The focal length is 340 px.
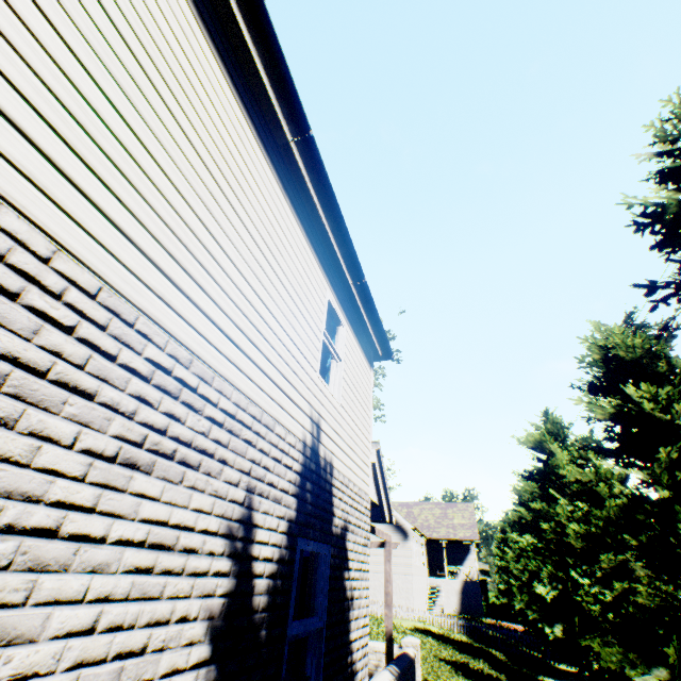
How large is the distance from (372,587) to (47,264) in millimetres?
32694

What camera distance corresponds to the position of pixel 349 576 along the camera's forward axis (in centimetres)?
488

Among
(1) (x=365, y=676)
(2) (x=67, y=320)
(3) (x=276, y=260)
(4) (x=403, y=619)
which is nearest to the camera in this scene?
(2) (x=67, y=320)

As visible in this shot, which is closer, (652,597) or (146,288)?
(146,288)

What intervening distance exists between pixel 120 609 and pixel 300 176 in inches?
185

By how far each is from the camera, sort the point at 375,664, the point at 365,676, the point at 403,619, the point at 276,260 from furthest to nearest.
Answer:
the point at 403,619 > the point at 375,664 > the point at 365,676 > the point at 276,260

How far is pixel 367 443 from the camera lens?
6789 mm

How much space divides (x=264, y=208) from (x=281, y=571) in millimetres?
3692

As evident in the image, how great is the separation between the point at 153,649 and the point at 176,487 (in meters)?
0.81

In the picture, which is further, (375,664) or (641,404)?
(375,664)

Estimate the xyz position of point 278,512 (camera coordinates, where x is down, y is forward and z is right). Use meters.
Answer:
(1.65, 3.26, -0.60)

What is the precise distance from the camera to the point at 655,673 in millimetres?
6465

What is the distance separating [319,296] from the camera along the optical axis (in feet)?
16.9

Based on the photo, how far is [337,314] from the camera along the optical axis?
5.91m

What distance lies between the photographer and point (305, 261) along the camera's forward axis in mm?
4789

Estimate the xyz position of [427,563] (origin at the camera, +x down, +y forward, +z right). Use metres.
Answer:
(23.98, 36.62, 9.33)

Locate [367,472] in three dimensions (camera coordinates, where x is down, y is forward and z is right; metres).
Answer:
(2.53, 6.51, 0.52)

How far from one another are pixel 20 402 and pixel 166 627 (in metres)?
1.52

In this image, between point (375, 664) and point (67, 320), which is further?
point (375, 664)

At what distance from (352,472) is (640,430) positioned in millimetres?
7721

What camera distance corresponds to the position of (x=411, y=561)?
89.6 ft

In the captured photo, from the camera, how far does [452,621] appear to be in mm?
22688

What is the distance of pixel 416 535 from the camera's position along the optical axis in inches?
1235
